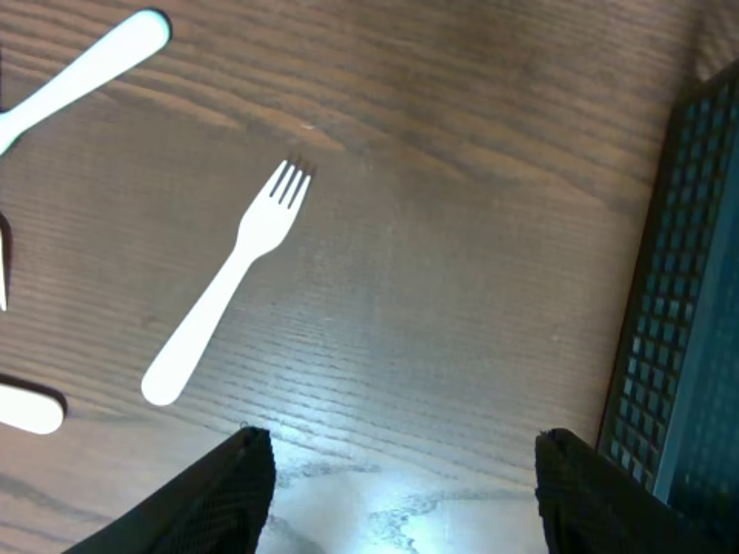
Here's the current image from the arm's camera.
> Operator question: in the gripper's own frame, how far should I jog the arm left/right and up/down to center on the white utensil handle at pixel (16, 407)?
left 0.223 metres / down 0.123 metres
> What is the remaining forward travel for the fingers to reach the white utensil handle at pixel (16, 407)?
around 0.156 metres
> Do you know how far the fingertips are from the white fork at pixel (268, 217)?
around 0.220 metres
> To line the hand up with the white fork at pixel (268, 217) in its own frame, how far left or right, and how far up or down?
left 0.075 metres / down 0.024 metres
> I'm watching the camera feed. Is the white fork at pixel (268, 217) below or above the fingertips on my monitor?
above
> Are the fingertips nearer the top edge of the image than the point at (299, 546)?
yes
